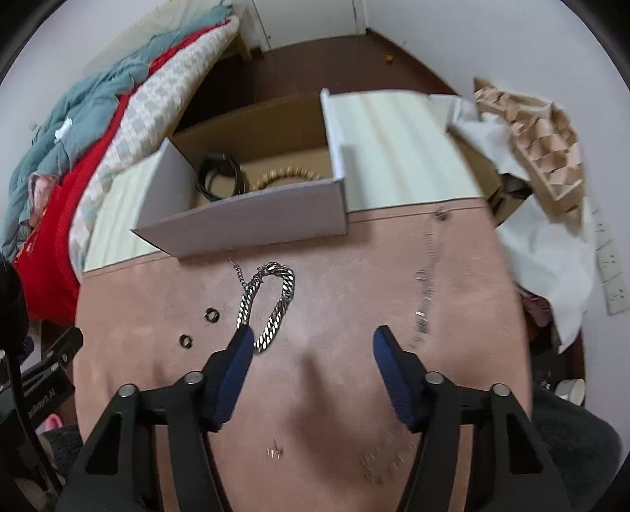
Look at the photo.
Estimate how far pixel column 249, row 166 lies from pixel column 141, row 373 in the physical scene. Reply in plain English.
The 3D distance between pixel column 141, row 373 and pixel column 249, row 166 comes to 0.262 m.
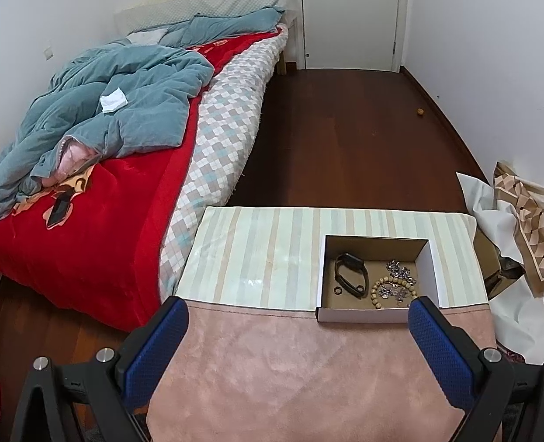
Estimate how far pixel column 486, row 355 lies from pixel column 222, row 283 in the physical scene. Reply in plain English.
The 3D distance between pixel column 222, row 283 and pixel column 486, row 355 comes to 0.435 m.
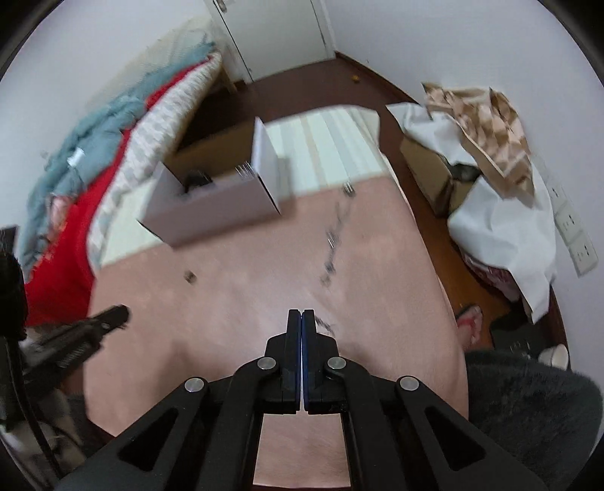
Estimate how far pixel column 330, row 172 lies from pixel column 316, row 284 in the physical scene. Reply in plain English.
The 3D distance between pixel column 316, row 284 and pixel column 330, row 172 comes to 0.155 m.
